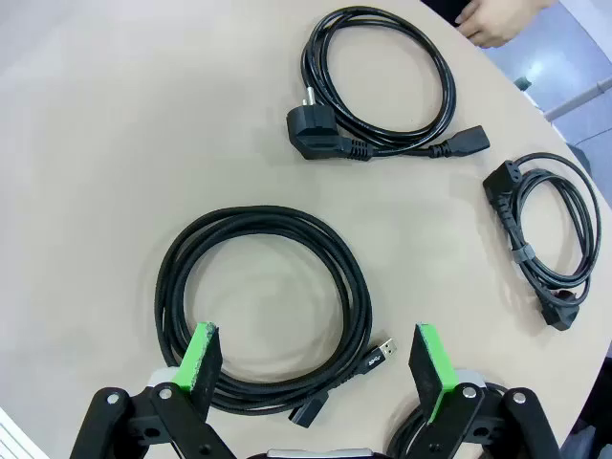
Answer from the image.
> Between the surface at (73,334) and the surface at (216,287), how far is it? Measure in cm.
About 12.5 cm.
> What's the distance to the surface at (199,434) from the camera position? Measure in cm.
7.5 cm or so.
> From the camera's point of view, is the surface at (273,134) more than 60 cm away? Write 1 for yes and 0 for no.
0
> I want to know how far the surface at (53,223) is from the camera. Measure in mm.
I'd estimate 224 mm.
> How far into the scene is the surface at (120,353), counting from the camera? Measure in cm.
The depth is 22.4 cm.
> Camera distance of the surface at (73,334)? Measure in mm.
It's about 219 mm away.
